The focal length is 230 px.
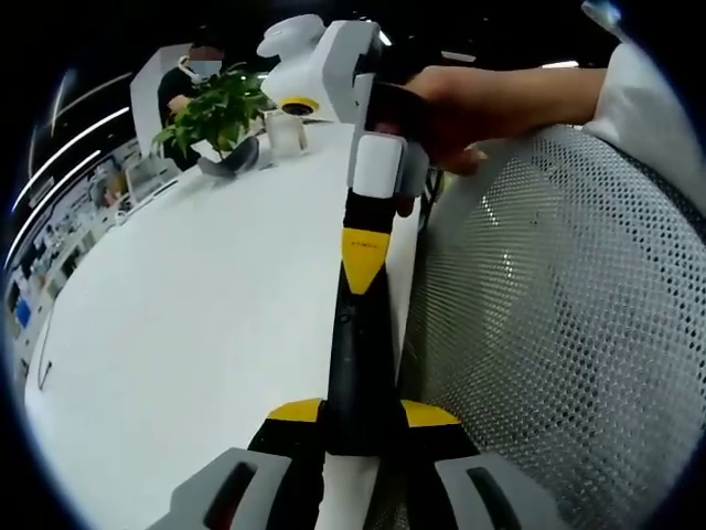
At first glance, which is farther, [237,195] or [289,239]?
[237,195]

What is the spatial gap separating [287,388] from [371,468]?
0.07 metres

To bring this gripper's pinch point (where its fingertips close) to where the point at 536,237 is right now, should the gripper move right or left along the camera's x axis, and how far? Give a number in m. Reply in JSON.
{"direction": "right", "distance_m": 0.097}

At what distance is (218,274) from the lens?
0.22 metres

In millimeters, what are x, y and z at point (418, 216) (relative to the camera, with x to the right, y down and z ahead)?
(64, -77, 266)

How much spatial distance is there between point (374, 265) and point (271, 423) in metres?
0.10

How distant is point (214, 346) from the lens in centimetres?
15.6

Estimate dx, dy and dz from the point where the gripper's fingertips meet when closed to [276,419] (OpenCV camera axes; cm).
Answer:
(-3.4, 0.6, -4.4)

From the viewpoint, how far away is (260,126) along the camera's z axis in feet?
1.74

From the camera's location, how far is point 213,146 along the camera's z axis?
1.495 ft

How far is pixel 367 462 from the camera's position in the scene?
0.329 feet

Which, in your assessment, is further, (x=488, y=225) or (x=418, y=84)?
(x=488, y=225)

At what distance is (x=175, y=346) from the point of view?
0.502ft

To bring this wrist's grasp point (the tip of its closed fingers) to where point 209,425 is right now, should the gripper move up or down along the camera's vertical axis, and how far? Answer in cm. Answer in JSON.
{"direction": "down", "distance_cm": 4.7}

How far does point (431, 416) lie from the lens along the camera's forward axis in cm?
8.3

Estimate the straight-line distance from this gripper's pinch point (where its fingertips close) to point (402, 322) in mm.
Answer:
54

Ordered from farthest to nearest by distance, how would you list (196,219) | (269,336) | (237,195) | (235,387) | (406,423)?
(237,195) → (196,219) → (269,336) → (235,387) → (406,423)

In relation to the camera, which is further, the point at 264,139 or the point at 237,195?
the point at 264,139

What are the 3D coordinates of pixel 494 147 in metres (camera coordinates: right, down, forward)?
(0.102, -0.105, 0.140)

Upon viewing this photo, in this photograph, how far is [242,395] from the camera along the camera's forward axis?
0.422 ft

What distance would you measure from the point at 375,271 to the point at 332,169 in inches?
14.45

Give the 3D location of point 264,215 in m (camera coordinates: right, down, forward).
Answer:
(-0.143, -0.093, 0.301)

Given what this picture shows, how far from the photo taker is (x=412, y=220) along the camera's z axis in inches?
10.43

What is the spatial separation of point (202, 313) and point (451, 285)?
8.64 inches

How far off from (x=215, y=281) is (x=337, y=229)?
5.80 inches

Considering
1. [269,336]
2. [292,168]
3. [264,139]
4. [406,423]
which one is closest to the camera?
[406,423]
